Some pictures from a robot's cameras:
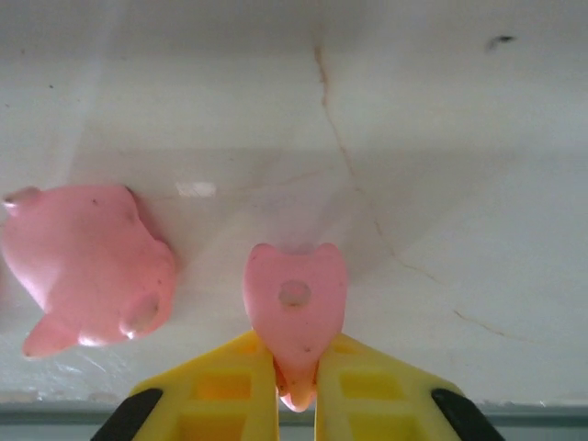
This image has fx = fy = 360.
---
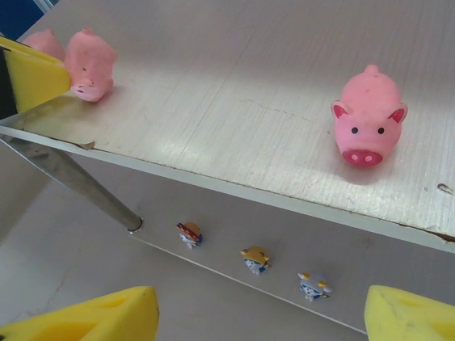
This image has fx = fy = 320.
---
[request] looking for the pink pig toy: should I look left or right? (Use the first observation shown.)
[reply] left
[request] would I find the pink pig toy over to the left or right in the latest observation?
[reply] right
